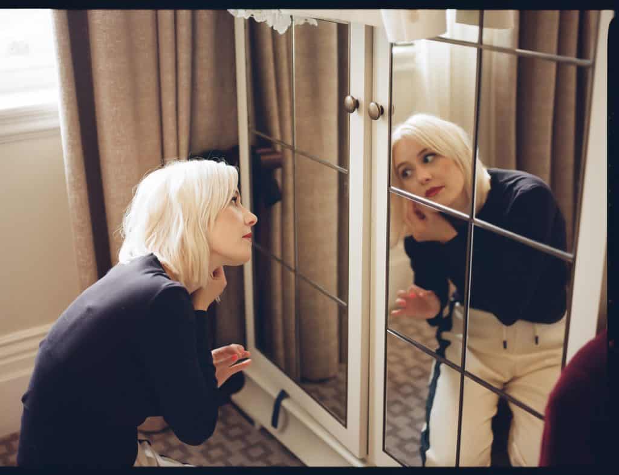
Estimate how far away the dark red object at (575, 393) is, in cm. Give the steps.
Opposite edges: (598, 334), (598, 468)
True span ~ 21.4 cm
Span in the image = 468 - 334 = 134 px
Focal length ~ 780 px
Distance from the camera = focal length * true span / span in the image = 780 * 21.4 / 134 = 124.6 cm
